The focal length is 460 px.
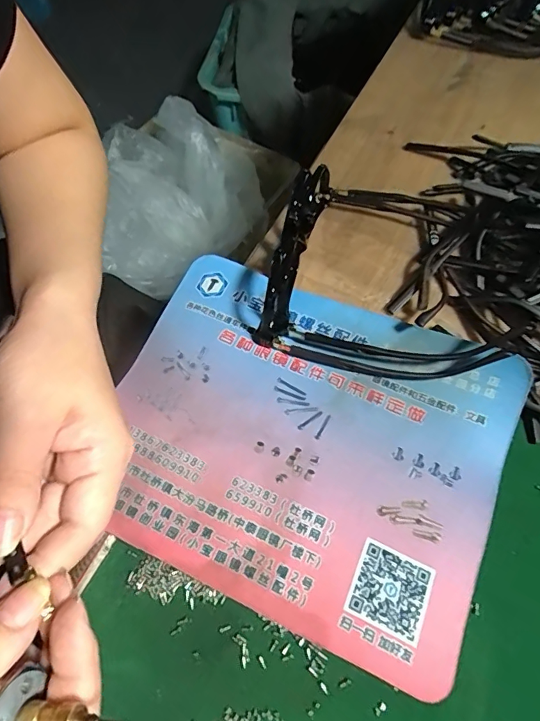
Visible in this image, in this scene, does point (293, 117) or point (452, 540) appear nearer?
point (452, 540)

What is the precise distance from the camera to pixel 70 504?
189mm

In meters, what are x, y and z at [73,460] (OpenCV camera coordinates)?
(-0.083, 0.043, 0.195)

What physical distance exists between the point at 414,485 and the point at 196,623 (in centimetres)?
14.1

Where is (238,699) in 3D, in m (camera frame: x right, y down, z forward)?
(-0.015, 0.163, 0.221)

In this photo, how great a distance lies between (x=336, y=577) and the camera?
243mm

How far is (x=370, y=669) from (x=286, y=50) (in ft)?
4.19

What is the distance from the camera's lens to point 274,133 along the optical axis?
1.06m

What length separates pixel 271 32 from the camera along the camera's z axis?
1072mm

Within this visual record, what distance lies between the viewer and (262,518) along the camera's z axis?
0.840ft

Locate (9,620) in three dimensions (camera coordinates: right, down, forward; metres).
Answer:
(-0.088, 0.088, 0.156)

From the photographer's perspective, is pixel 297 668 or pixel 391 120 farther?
pixel 391 120

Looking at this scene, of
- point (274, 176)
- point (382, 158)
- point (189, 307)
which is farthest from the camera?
point (274, 176)

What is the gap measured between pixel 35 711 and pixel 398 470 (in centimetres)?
20.1

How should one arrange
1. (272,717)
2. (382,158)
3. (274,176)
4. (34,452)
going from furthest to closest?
(274,176) > (382,158) > (272,717) > (34,452)

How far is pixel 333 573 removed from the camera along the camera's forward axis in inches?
9.59

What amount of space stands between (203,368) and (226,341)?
0.03 m

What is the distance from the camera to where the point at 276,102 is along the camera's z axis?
105.1 cm

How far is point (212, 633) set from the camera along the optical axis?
0.765ft

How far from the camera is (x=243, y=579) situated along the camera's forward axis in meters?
0.24

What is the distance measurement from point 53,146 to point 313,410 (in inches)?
9.33

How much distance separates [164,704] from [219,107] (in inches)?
46.95

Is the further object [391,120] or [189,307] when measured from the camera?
[391,120]
